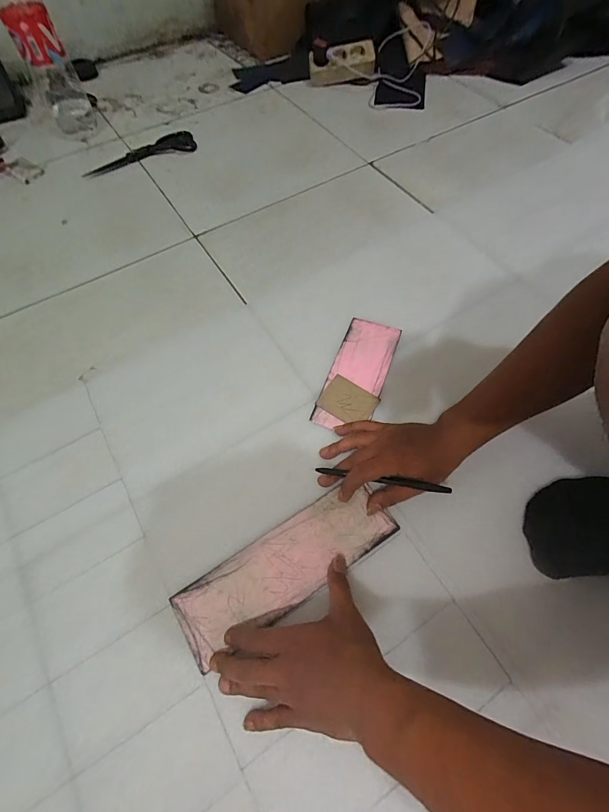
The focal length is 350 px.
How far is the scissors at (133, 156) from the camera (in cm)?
73.8
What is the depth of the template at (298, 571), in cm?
39.1
